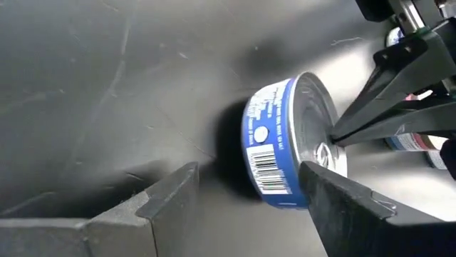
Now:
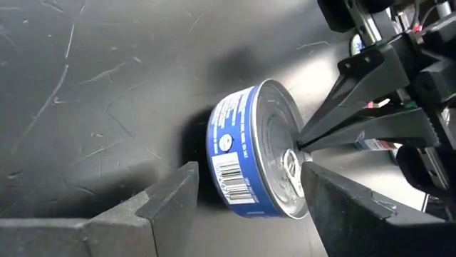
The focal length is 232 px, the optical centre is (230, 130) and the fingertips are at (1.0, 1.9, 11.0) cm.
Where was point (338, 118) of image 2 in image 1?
[375, 111]
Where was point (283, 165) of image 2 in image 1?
[316, 158]
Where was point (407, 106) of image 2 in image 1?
[453, 96]
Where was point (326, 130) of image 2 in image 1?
[362, 124]
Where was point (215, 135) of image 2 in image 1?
[250, 127]
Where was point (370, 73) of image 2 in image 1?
[412, 63]
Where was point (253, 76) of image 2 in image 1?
[286, 68]
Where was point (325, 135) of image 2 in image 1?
[361, 129]
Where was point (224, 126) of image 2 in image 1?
[259, 117]
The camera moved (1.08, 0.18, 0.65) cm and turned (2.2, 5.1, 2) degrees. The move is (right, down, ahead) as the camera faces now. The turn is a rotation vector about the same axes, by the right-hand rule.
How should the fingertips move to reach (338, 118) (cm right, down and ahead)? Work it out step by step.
Same point in image 1: (375, 111)
Lens distortion: small
With the camera's turn undone = (375, 111) rotated by (-2.2, -5.1, -2) degrees = (347, 116)
Disparity in x = 347 - 338 = 9 px, too small to triangulate
Depth by eye ≈ 17.1 cm
Right of the camera = (x - centre x) · depth / focal length = (338 - 230) · 17.1 / 232 = 8.0 cm
Down from the camera = (y - centre y) · depth / focal length = (118 - 130) · 17.1 / 232 = -0.9 cm
Offset = (right, down, depth) - fingertips = (8.0, -0.9, 17.1) - (1.0, 1.9, 11.0) = (7.0, -2.8, 6.1) cm
Between the fingers? no
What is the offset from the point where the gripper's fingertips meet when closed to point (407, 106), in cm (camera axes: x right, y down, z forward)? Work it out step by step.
Same point in image 1: (453, 96)
Lens distortion: small
With the camera's turn undone = (453, 96) rotated by (-2.2, -5.1, -2) degrees = (414, 100)
Disparity in x = 414 - 407 = 7 px, too small to triangulate
Depth by eye ≈ 15.7 cm
Right of the camera ≈ 12.2 cm
Down from the camera ≈ -1.7 cm
Offset = (right, down, depth) - fingertips = (12.2, -1.7, 15.7) - (1.0, 1.9, 11.0) = (11.2, -3.6, 4.7) cm
Between the fingers? no
